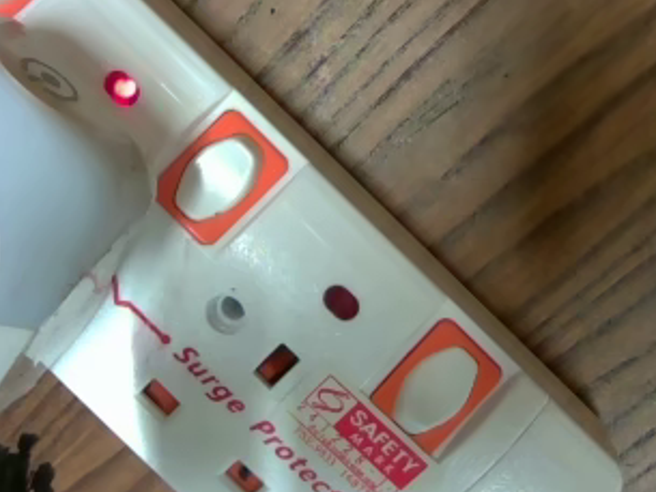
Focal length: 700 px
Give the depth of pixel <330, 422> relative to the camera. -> 5.1 inches
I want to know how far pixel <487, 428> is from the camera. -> 4.9 inches
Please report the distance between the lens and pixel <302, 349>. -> 5.0 inches
